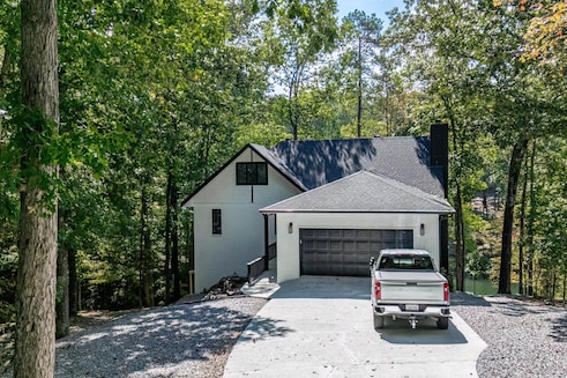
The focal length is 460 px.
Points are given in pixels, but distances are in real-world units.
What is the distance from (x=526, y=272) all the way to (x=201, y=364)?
28.2m

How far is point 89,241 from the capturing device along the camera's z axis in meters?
18.4

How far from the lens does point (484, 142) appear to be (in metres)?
23.6

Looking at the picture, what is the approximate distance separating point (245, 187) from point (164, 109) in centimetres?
756

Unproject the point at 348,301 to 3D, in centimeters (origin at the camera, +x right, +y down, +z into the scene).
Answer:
(195, 338, 1370)

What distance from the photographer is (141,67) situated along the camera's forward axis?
9545mm

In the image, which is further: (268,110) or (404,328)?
(268,110)

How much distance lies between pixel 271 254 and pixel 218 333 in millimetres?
9516

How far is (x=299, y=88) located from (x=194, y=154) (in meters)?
10.2

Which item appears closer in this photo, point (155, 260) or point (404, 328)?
point (404, 328)

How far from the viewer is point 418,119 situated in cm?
2486

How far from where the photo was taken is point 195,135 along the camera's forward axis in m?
23.3

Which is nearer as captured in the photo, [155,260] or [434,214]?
[434,214]

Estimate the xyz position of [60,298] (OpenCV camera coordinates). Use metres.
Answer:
(-6.74, 3.33, 14.12)

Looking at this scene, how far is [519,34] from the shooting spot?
14.7 m

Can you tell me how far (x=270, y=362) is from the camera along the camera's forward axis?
8774 mm

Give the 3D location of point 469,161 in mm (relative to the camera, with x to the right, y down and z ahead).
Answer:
(9140, -1359, 22237)

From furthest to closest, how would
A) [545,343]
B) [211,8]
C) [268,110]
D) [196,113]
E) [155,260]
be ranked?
[268,110]
[155,260]
[196,113]
[211,8]
[545,343]

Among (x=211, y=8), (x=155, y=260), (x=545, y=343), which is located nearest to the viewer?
(x=545, y=343)

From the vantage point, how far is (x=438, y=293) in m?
10.00

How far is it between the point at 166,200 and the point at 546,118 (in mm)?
17997

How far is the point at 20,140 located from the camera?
4.22 metres

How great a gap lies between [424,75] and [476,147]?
5.21 metres
